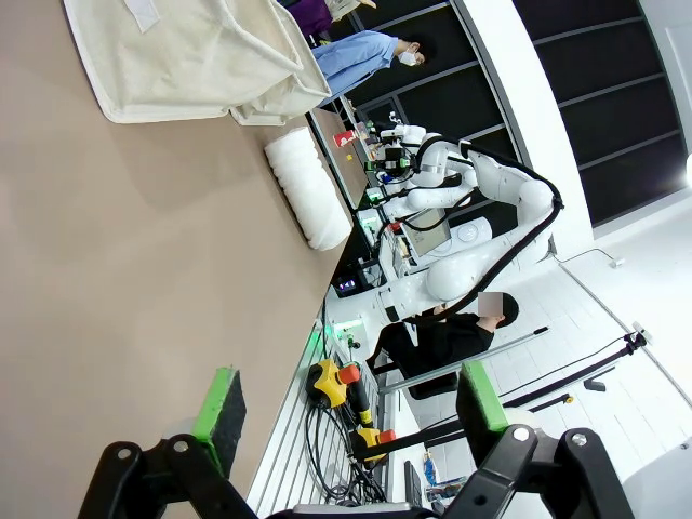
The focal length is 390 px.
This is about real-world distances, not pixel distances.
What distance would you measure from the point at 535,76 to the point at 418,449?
3837 millimetres

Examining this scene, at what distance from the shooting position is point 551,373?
2.622 meters

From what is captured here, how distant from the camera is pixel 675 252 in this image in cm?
293.2

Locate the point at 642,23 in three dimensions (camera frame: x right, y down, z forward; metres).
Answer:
(3.500, -2.855, 2.975)

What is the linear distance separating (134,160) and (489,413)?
33.0 cm

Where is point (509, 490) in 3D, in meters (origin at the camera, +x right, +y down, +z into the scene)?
(0.038, 0.052, 0.074)

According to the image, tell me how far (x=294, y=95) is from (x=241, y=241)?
28.0cm

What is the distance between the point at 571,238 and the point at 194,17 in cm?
450.6

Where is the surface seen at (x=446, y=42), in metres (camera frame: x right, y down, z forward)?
(1.100, -2.443, 3.724)

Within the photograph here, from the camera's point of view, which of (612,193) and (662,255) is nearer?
(662,255)

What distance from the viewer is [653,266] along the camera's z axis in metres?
3.000

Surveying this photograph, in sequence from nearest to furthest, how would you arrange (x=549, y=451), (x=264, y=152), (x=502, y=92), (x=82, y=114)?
(x=549, y=451) → (x=82, y=114) → (x=264, y=152) → (x=502, y=92)

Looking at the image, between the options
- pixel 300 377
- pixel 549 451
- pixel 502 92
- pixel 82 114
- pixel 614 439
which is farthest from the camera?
pixel 502 92

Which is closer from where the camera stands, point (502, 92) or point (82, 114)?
point (82, 114)

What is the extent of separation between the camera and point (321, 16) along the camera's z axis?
2614mm

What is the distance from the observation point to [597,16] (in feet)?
10.205

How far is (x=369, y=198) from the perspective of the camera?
251.1 cm

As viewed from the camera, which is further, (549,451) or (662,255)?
(662,255)

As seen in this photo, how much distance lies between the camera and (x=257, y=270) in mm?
461

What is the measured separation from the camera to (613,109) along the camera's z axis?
3.430 m

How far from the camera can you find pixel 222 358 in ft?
1.082

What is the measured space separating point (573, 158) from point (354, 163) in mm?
2625

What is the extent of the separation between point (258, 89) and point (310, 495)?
0.654 m
